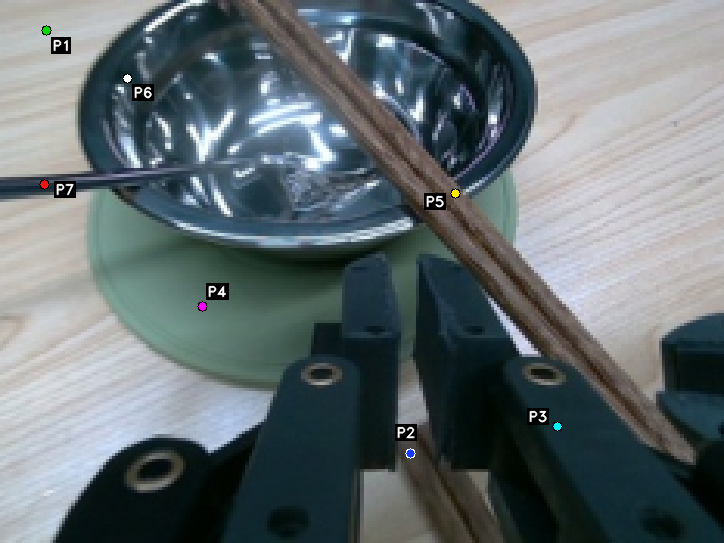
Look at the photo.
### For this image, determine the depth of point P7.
10.6 cm

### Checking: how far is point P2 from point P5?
7.0 cm

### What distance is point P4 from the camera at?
16.0 cm

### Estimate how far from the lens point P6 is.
15.8 cm

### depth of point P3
5.6 cm

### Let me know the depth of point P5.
11.4 cm

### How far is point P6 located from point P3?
16.3 cm

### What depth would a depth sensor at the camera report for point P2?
13.2 cm

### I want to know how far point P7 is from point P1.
21.7 cm

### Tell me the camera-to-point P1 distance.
26.2 cm

